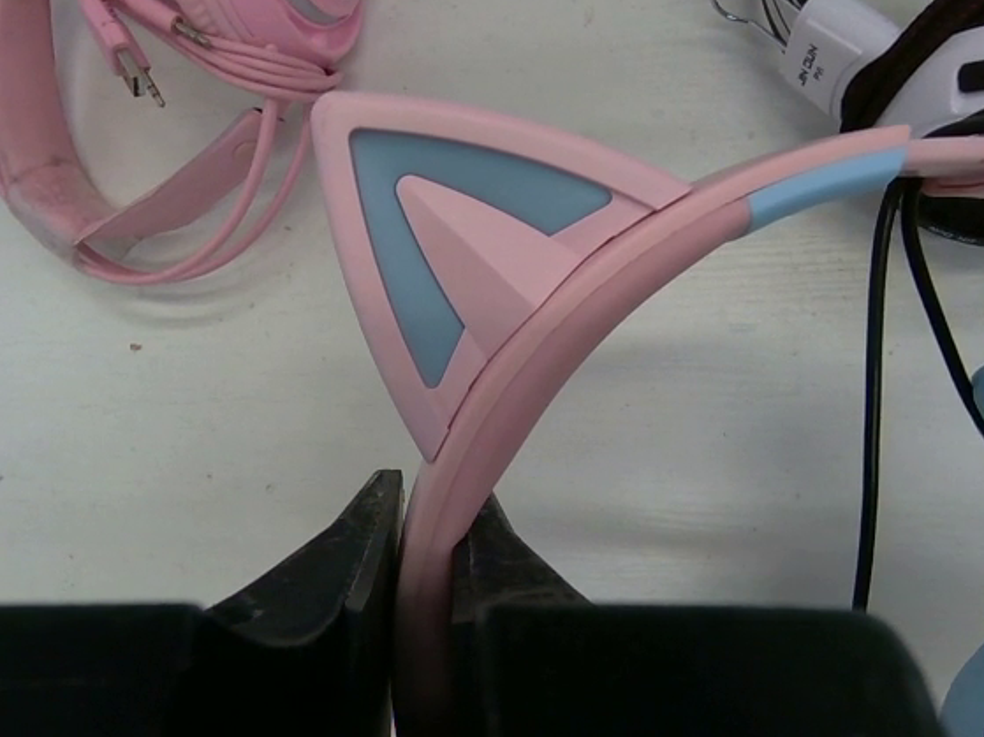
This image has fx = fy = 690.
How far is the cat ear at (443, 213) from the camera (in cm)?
9.5
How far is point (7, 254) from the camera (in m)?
0.377
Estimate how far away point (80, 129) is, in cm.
36.1
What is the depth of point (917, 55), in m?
0.219
